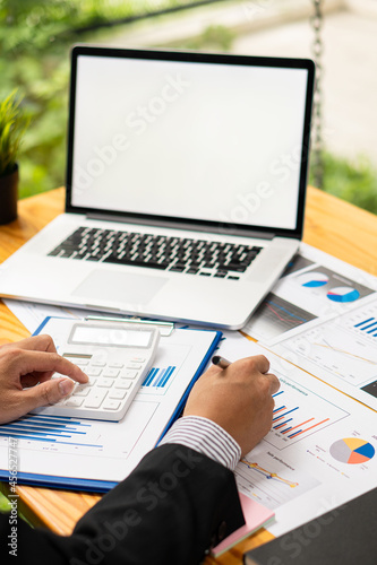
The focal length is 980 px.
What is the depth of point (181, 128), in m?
1.430
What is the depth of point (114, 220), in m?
1.464
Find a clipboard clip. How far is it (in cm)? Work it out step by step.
Position in the image: (159, 324)
Opposite edges: (86, 316), (173, 328)
Apparent size = √((173 - 86)² + (328 - 316)²) = 88 px
Physical size ≈ 10.9 cm
Distance = focal length · physical size / apparent size = 980 · 10.9 / 88 = 121.4 cm
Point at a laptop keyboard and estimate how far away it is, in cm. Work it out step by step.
Position in the image: (157, 252)
Opposite edges: (60, 243), (250, 261)
Apparent size = √((250 - 60)² + (261 - 243)²) = 191 px
Physical size ≈ 26.9 cm
Distance = focal length · physical size / apparent size = 980 · 26.9 / 191 = 138.0 cm
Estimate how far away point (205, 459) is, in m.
0.981
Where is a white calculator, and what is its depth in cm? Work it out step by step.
Position in the image: (104, 366)
Opposite edges: (71, 415), (133, 322)
Apparent size = √((133 - 71)² + (415 - 322)²) = 112 px
Physical size ≈ 12.9 cm
Distance = focal length · physical size / apparent size = 980 · 12.9 / 112 = 112.9 cm
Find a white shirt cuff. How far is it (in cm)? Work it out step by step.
Position in the image: (205, 440)
Opposite edges: (173, 425), (240, 455)
Apparent size = √((240 - 173)² + (455 - 425)²) = 73 px
Physical size ≈ 7.6 cm
Distance = focal length · physical size / apparent size = 980 · 7.6 / 73 = 102.0 cm
